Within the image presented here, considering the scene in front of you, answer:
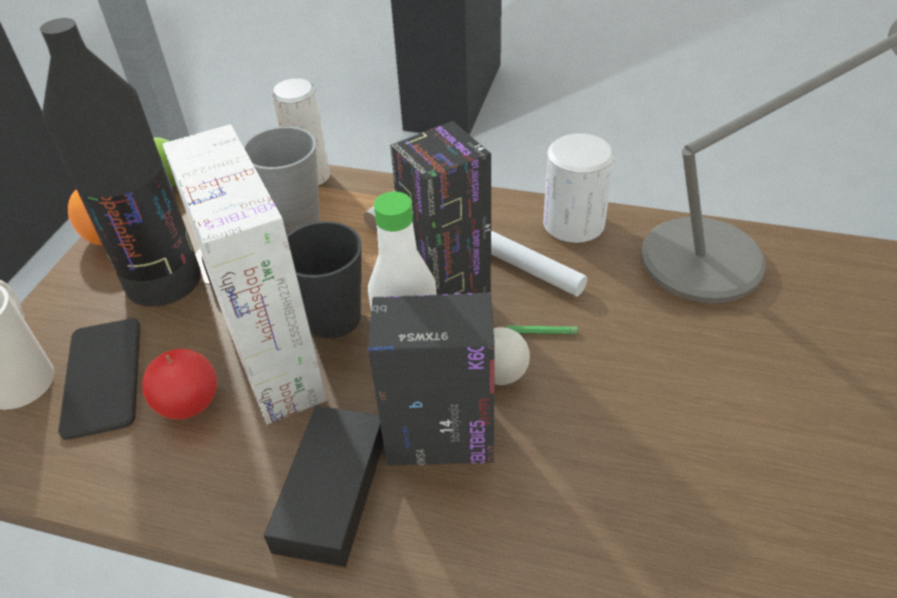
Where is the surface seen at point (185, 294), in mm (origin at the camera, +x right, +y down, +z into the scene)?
(-300, -5, 880)

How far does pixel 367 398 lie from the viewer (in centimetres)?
77.0

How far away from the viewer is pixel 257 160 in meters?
0.915

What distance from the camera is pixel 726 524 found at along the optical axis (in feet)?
2.168

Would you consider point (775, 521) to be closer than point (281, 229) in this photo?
No

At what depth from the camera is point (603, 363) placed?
31.14 inches

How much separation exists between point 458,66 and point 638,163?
2.097 feet

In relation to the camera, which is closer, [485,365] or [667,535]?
[485,365]

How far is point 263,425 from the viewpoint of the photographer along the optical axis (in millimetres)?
751

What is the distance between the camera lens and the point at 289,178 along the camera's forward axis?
34.25 inches

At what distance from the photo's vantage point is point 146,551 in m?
0.673

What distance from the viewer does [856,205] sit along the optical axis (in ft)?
7.374

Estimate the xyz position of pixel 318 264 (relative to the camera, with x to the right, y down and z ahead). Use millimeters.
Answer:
(-141, -37, 833)

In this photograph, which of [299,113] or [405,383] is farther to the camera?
[299,113]

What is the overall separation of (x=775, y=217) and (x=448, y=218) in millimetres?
1773

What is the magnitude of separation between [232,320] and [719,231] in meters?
0.567

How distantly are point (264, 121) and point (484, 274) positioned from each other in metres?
2.072
